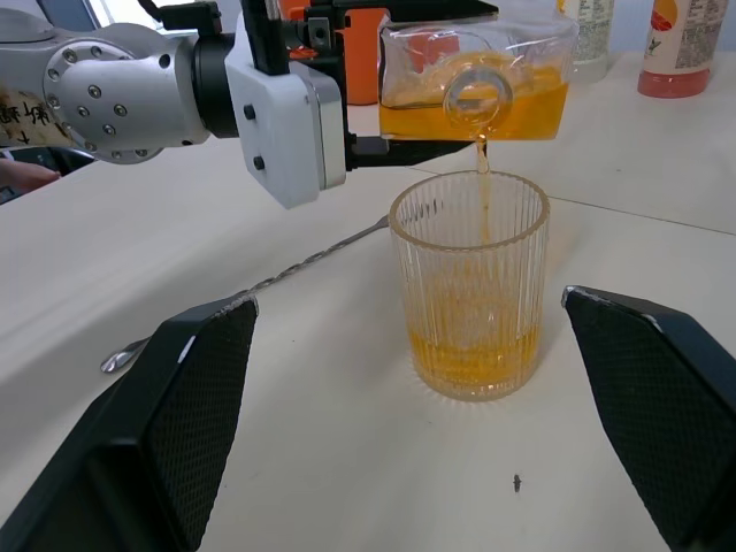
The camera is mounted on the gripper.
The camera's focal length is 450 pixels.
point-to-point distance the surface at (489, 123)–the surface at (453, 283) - 66 mm.
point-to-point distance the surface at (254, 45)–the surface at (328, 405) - 168 mm.
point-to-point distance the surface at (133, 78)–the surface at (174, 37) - 25 mm.
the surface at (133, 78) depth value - 189 mm.
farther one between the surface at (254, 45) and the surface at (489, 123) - The surface at (489, 123).
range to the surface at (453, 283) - 176 mm.
